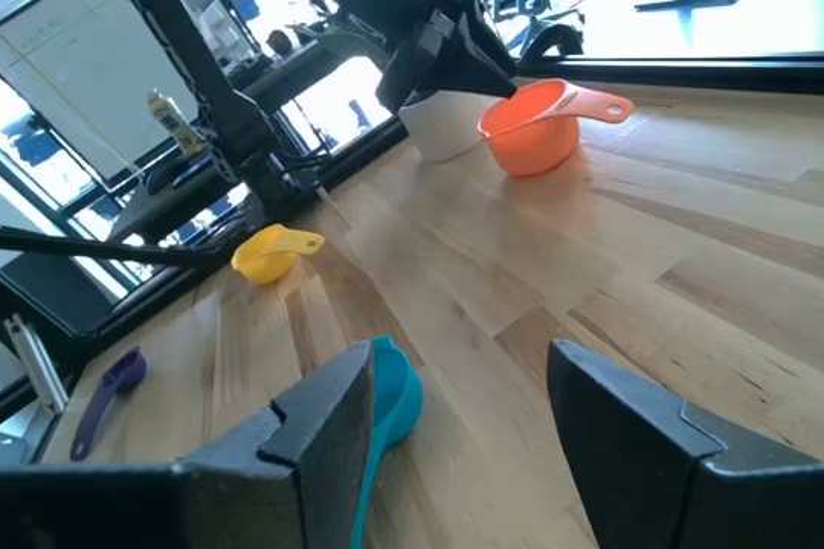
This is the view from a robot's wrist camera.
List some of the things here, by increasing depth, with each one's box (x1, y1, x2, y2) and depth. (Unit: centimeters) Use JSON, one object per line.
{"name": "orange measuring cup", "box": [479, 79, 635, 177], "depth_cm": 41.0}
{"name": "yellow measuring cup", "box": [230, 224, 325, 285], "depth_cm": 54.4}
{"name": "purple measuring spoon", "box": [70, 346, 146, 461], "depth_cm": 54.4}

